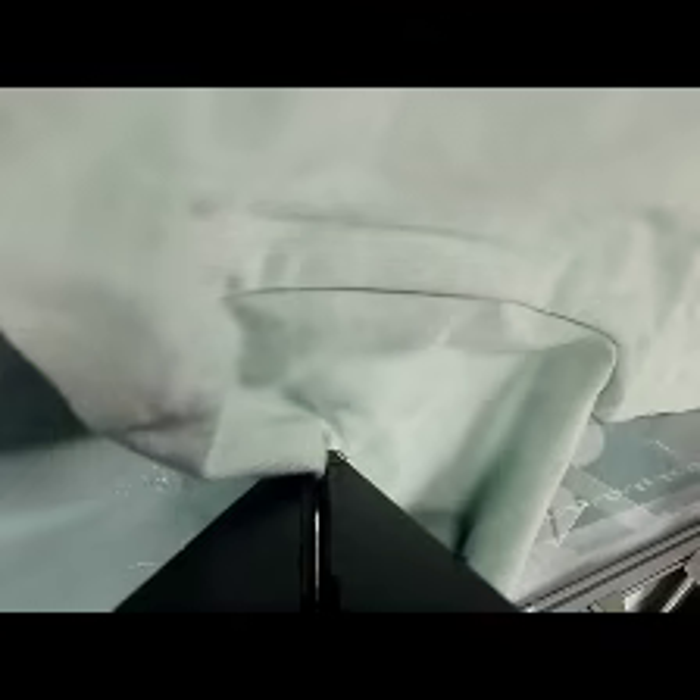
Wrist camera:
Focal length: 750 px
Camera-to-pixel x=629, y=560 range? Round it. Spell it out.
forty-eight centimetres
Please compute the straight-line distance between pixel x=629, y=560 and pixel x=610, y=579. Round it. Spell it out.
two centimetres
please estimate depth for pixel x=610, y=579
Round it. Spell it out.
forty-eight centimetres
